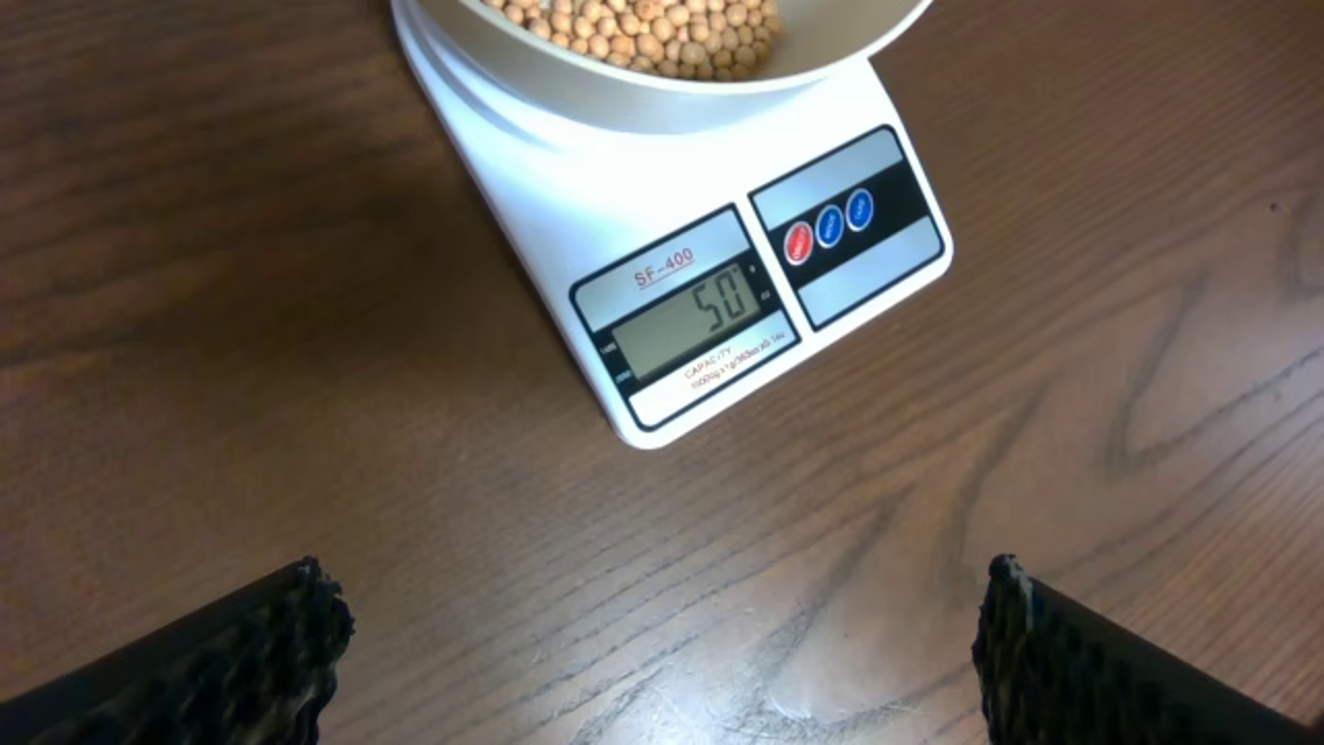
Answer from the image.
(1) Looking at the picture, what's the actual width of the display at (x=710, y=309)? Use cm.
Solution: 2 centimetres
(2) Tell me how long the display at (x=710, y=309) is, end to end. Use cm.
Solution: 5 centimetres
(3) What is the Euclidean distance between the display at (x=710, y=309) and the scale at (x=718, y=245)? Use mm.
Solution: 22 millimetres
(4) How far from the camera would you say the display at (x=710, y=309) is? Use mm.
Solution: 231 millimetres
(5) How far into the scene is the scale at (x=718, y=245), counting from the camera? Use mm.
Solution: 232 millimetres
